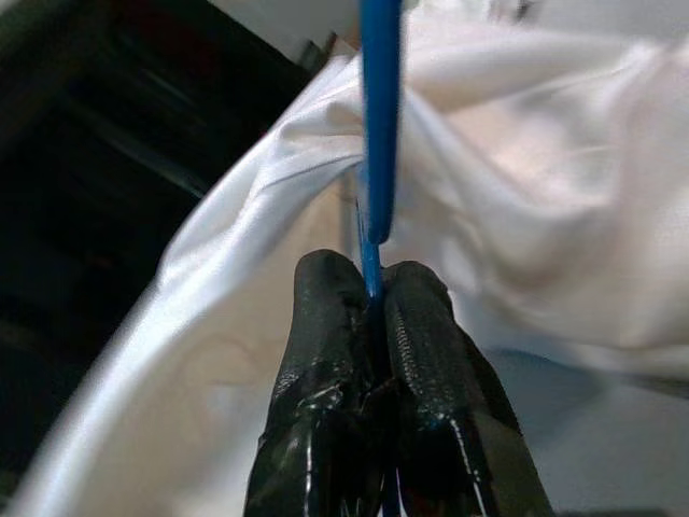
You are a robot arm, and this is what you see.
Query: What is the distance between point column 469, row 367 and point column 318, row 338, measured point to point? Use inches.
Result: Somewhere around 0.9 inches.
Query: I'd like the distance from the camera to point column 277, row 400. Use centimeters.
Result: That's 6.0 centimeters.
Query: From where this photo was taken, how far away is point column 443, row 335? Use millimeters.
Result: Looks like 68 millimeters.
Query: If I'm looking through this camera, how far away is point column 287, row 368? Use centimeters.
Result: That's 6.4 centimeters.
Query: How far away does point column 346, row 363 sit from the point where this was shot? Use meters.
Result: Looks like 0.061 meters.
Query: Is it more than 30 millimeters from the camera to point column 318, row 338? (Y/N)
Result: Y
